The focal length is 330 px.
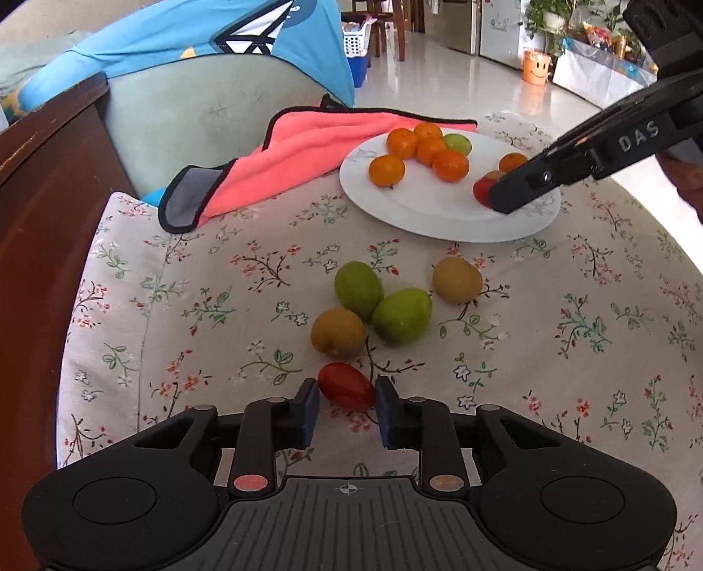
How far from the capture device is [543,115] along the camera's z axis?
1.380m

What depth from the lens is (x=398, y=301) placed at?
0.581 feet

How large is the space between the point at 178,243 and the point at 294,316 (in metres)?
0.158

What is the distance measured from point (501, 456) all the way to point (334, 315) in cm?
12.3

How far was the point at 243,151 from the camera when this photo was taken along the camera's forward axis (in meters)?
0.393

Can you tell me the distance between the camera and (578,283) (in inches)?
8.01

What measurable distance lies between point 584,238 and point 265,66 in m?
0.380

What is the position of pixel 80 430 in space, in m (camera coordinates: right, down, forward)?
(-0.154, 0.079, 0.129)

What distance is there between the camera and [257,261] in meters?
0.243

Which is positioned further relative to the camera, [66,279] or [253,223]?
[253,223]

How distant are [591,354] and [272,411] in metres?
0.188

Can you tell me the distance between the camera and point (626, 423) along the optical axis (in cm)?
13.4

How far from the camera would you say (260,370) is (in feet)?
0.595

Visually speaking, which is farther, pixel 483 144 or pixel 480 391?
pixel 483 144

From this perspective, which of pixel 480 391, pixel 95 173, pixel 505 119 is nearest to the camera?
pixel 480 391

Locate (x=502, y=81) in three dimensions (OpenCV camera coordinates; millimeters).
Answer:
(1010, -1390, 1783)

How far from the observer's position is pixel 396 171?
0.273 m

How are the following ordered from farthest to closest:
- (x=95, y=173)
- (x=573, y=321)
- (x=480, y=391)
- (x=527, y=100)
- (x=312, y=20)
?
(x=527, y=100)
(x=312, y=20)
(x=95, y=173)
(x=573, y=321)
(x=480, y=391)

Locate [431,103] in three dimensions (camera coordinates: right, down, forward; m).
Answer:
(0.378, -0.869, 1.392)

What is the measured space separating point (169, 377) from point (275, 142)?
0.891ft

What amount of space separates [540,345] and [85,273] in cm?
32.8

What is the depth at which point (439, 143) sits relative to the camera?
295 mm
